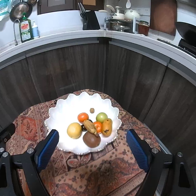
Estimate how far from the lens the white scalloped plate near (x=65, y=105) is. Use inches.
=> 16.9 in
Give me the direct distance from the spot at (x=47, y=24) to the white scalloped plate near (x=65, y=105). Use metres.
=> 0.835 m
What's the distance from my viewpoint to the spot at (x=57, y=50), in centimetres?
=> 42.1 cm
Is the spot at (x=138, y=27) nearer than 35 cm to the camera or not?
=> no
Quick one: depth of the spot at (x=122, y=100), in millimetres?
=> 573 mm
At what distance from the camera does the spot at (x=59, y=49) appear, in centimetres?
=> 42.4 cm
